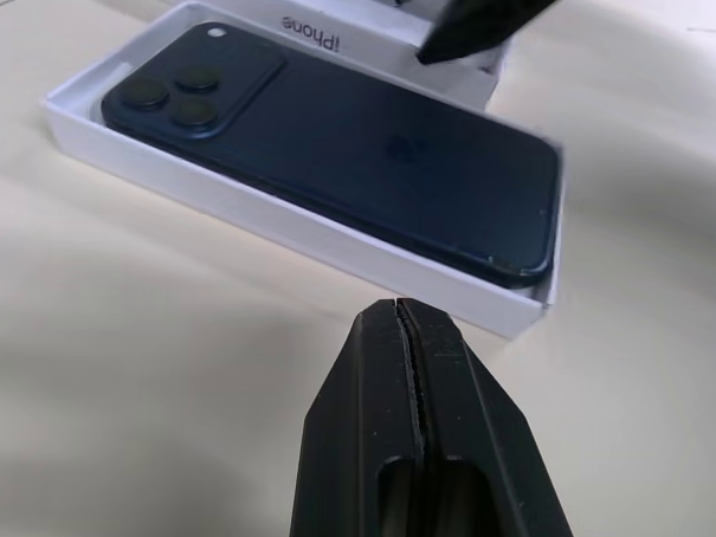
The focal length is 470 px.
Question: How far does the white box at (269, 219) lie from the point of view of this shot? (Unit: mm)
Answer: It's roughly 143 mm from the lens.

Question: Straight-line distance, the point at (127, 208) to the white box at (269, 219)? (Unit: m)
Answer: 0.046 m or so.

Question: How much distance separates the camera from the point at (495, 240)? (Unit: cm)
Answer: 14.6 cm.

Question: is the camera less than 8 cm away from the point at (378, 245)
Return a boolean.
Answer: false

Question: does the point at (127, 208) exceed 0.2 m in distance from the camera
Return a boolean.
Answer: false

